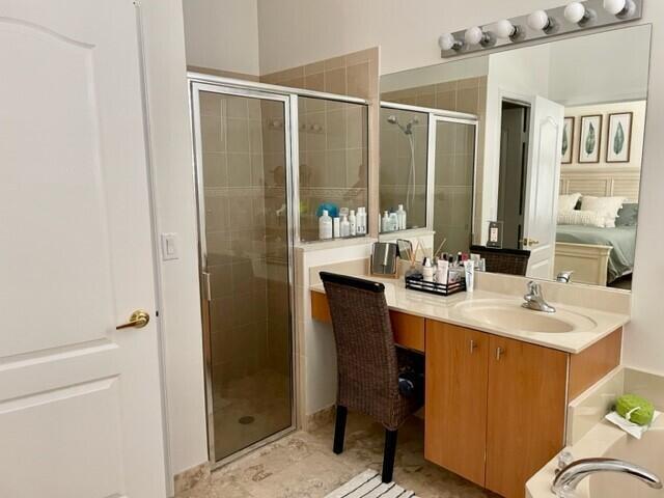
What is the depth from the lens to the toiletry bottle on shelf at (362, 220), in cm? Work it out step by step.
Edge pixels: (361, 206), (361, 235)
Real size across the view: about 17.1 cm
Size in the image = 235 - 206 = 29 px
Focal length: about 490 px
Distance = focal length * real size / size in the image = 490 * 17.1 / 29 = 288.9 cm
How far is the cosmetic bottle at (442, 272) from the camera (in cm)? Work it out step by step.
Edge pixels: (442, 259), (441, 284)
Real size across the view: about 12.4 cm
Size in the image = sqrt((442 - 441)^2 + (284 - 259)^2) = 25 px
Distance = focal length * real size / size in the image = 490 * 12.4 / 25 = 243.0 cm
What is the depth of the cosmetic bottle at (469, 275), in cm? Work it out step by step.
Edge pixels: (468, 259), (471, 292)
Real size across the view: about 17.0 cm
Size in the image = sqrt((471 - 468)^2 + (292 - 259)^2) = 33 px
Distance = focal length * real size / size in the image = 490 * 17.0 / 33 = 252.4 cm
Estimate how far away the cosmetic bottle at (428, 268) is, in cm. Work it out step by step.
Edge pixels: (428, 257), (428, 281)
Real size across the view: about 12.6 cm
Size in the image = 281 - 257 = 24 px
Distance = focal length * real size / size in the image = 490 * 12.6 / 24 = 257.2 cm
